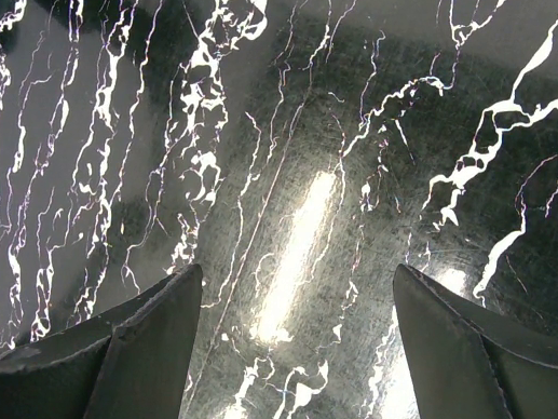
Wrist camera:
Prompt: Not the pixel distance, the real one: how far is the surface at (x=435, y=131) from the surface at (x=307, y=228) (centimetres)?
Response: 11.2

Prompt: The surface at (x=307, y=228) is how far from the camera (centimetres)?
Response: 31.2

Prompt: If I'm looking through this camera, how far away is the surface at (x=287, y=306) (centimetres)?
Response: 32.4

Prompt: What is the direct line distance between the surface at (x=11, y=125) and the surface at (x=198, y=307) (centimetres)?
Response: 43.4

